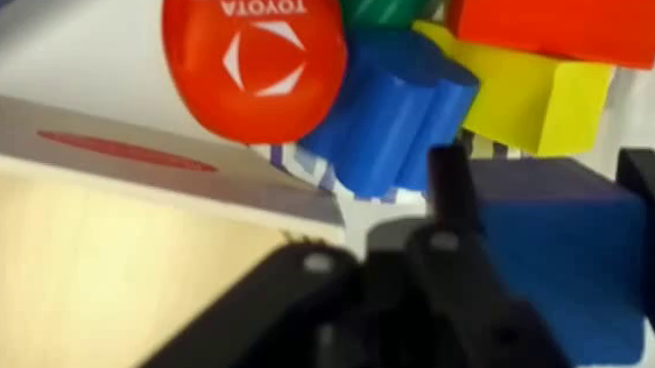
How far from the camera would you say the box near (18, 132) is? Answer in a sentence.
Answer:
Along the camera's viewing axis, the box near (18, 132) is 26.8 centimeters out.
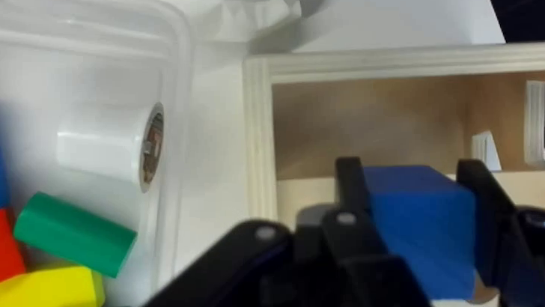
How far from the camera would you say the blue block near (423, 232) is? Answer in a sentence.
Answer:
Along the camera's viewing axis, the blue block near (423, 232) is 14.9 centimeters out.
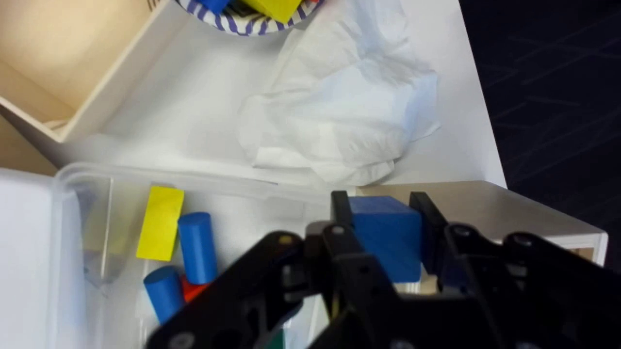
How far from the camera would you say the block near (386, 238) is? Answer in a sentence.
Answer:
Along the camera's viewing axis, the block near (386, 238) is 14.8 centimeters out.
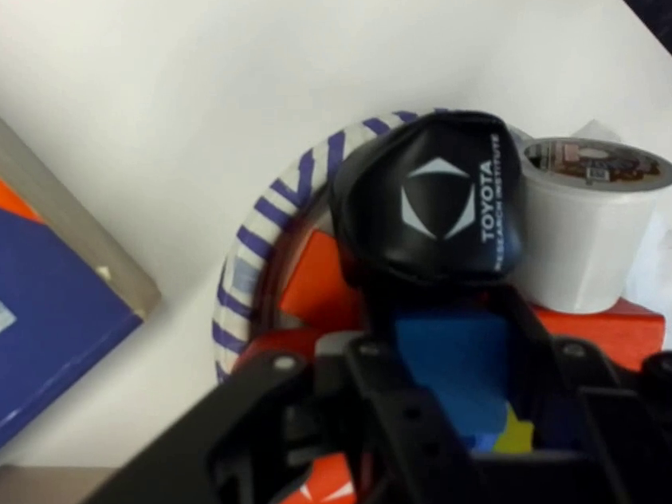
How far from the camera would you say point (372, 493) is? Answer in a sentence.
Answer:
Along the camera's viewing axis, point (372, 493) is 8.9 centimeters out.
